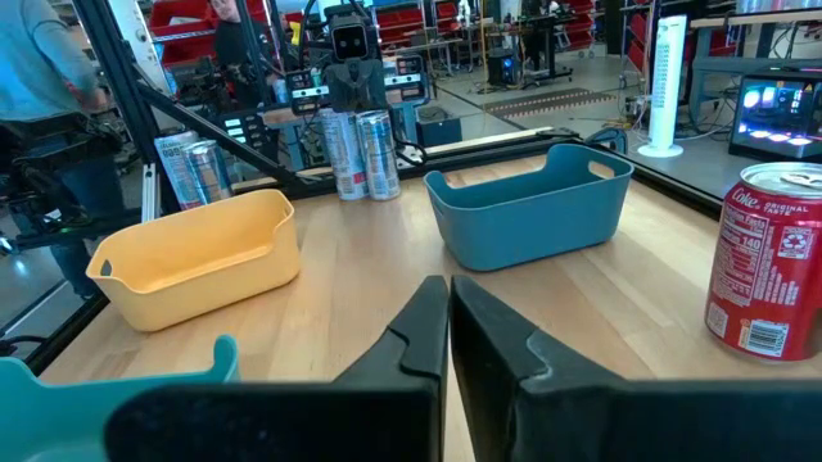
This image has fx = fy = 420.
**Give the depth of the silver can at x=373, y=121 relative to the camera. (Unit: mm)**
583

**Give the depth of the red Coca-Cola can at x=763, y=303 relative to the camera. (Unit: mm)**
259

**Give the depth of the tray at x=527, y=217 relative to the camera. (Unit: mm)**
399

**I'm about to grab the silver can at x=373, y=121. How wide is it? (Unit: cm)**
4.6

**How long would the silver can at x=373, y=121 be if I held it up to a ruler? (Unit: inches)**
5.0

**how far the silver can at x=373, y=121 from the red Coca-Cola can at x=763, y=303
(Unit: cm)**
46.6

